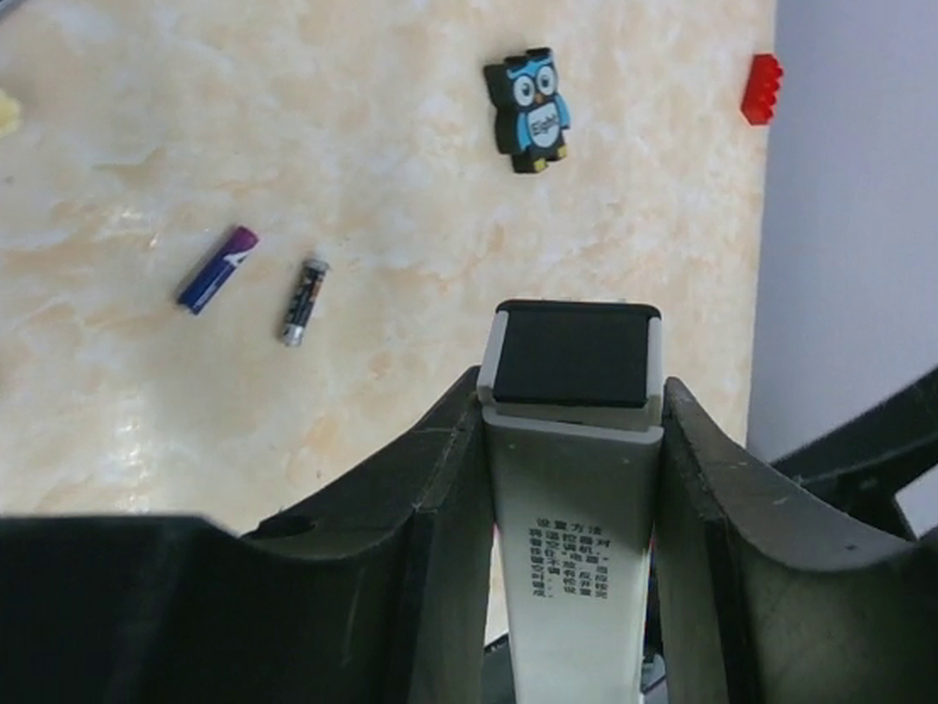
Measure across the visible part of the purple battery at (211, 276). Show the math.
True size ~ 4.1 cm
Opposite edges: (187, 305), (249, 231)
Size in pixels = sqrt((249 - 187)**2 + (305 - 231)**2) = 97 px
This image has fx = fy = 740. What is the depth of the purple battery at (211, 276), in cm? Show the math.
Depth = focal length * true size / size in pixels = 740 * 4.1 / 97 = 31.3 cm
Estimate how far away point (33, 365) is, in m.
0.268
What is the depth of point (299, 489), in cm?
36.7
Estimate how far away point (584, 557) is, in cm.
13.4
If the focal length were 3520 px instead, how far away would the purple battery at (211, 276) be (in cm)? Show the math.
Depth = focal length * true size / size in pixels = 3520 * 4.1 / 97 = 148.8 cm
